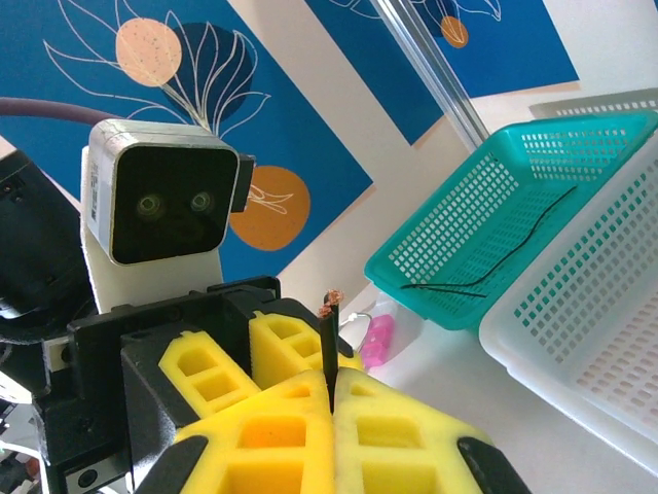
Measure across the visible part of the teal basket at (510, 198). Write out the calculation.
True size ≈ 34.8 cm
Edge pixels: (410, 309), (582, 116)
Apparent size = √((582 − 410)² + (309 − 116)²) = 259 px
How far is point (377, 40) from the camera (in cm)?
75.9
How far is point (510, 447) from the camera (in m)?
0.403
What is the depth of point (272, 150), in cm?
75.0
